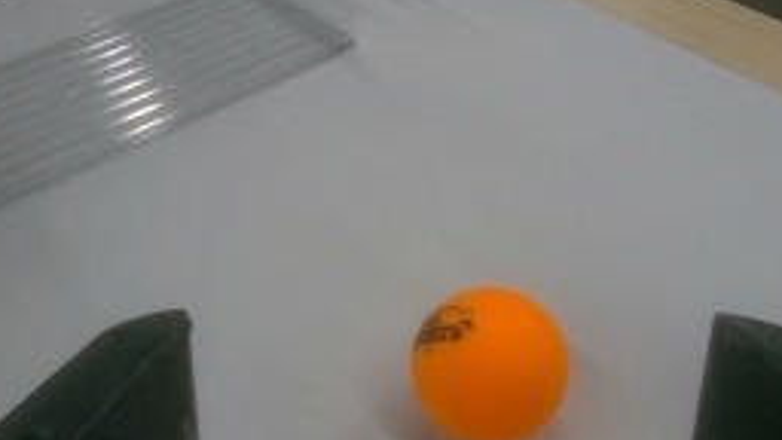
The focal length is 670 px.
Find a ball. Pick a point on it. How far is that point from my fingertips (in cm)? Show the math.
Where the fingertips would meet: pixel (436, 341), depth: about 11.2 cm
Ball: pixel (490, 365), depth: about 15.8 cm
Forward = object depth - fingertip depth = 15.8 - 11.2 = 4.6 cm
Right of the fingertips: about 1.6 cm
Down from the fingertips: about 0.8 cm
Straight-line distance = sqrt(forward^2 + right^2 + down^2) = sqrt(4.6^2 + 1.6^2 + 0.8^2) = 4.9 cm
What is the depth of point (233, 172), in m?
0.255
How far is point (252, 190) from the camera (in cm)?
24.9
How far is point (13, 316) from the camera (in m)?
0.213
